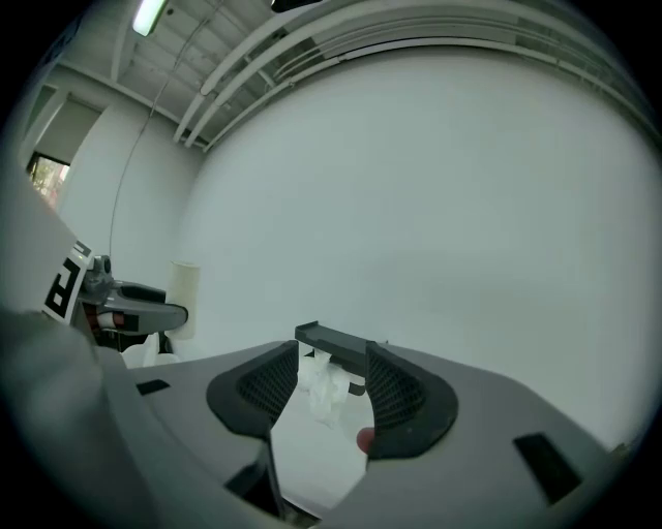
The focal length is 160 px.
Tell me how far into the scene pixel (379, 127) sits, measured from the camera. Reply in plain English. Around 0.368 meters.
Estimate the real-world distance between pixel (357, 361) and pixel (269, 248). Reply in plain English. Approximately 0.402 meters.
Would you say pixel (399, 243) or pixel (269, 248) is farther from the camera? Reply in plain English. Pixel (269, 248) is the farther one.
